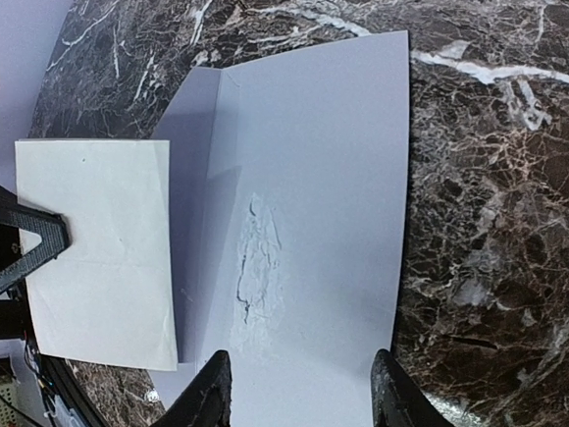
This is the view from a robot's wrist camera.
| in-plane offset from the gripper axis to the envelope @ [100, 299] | left by 4in, then down by 1in |
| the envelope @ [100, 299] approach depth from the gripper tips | 2in |
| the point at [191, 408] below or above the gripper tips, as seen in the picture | below |
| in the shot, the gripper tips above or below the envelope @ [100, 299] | below |
